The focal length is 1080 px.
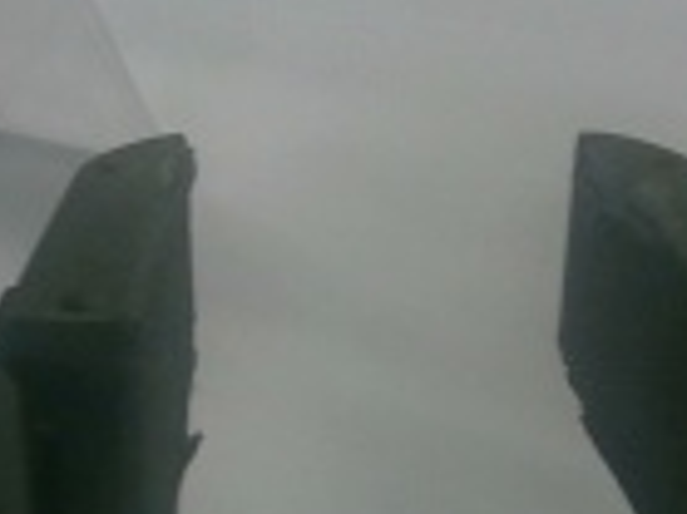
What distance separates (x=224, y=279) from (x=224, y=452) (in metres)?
0.029

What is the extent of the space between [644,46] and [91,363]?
0.133m

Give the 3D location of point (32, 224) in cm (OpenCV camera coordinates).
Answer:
(-5.3, -0.5, 18.1)

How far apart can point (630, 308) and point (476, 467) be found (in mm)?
62

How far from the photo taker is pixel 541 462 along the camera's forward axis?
0.149 m

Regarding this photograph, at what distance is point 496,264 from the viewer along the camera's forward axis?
166 mm

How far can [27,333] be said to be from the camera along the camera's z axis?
0.077 metres

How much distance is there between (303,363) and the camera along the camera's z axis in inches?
6.40

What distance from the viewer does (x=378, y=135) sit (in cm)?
18.1

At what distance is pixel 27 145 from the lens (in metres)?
0.190

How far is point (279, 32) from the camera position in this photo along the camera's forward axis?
0.196 meters

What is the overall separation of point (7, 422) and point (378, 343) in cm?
9.6

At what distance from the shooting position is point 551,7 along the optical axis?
7.45 inches

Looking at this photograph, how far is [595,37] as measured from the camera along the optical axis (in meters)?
0.185

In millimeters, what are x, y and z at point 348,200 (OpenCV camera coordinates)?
(1, -9, 176)

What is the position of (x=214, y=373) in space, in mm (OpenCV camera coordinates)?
(-20, 18, 164)

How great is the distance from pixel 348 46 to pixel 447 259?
4.8 cm
